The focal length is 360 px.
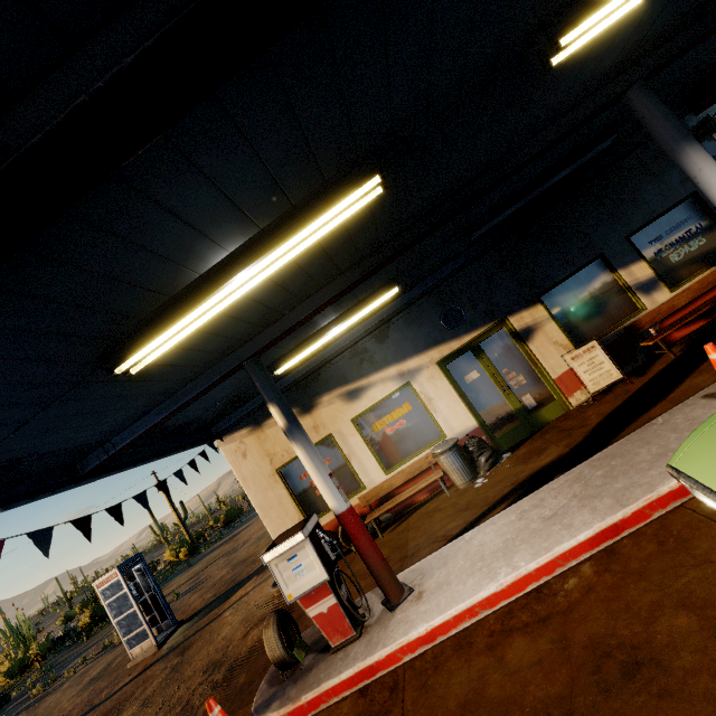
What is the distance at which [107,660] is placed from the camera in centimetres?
1352

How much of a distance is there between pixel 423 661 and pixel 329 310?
483 cm

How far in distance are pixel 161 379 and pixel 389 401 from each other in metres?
5.34

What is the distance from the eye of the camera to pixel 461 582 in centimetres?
435

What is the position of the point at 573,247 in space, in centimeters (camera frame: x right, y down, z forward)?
(492, -252, 818)

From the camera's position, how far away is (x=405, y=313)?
8.68 meters

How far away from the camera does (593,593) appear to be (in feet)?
11.0

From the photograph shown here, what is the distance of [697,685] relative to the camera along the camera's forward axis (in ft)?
7.45

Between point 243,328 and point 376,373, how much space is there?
4.59 meters

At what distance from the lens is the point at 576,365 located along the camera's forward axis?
7.75m

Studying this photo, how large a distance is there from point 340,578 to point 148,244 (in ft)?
15.6

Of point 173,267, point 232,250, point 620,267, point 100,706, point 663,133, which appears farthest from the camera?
point 100,706

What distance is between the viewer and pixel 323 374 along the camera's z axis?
8.91 meters

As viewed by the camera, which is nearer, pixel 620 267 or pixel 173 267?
pixel 173 267

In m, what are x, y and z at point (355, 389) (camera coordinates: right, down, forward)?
(-0.07, 0.78, 8.78)

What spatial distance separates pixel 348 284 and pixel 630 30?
13.1 ft

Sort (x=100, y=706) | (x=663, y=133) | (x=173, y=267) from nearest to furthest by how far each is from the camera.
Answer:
(x=173, y=267) < (x=663, y=133) < (x=100, y=706)

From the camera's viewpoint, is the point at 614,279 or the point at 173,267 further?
the point at 614,279

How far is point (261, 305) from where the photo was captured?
171 inches

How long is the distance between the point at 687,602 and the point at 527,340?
6092 mm

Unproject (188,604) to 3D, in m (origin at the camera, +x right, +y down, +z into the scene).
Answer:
(-6.61, 9.62, 13.96)

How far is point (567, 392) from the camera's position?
8.05 metres
